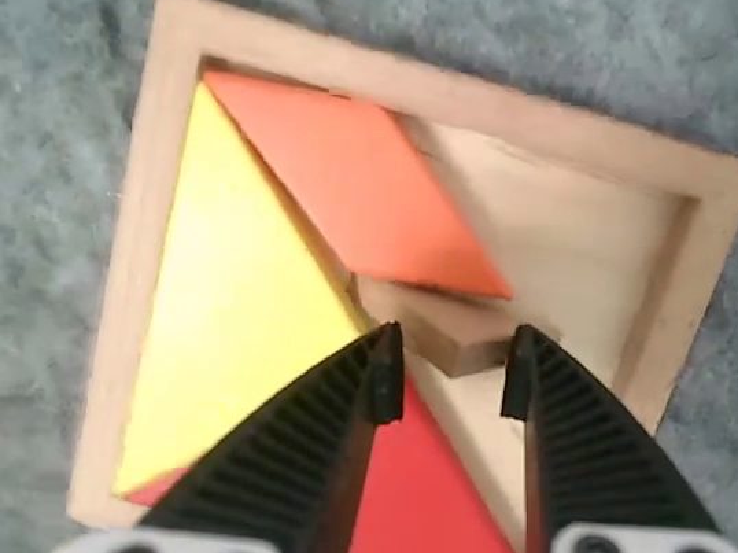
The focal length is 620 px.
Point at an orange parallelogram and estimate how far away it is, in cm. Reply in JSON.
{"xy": [355, 181], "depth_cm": 12.9}
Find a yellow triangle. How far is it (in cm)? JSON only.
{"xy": [233, 303], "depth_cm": 13.6}
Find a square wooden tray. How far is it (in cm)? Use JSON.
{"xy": [713, 240], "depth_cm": 13.2}
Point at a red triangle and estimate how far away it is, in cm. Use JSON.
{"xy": [424, 497], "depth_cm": 14.4}
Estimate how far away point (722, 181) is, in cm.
12.9
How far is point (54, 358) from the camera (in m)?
0.147
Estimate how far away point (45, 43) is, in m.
0.131
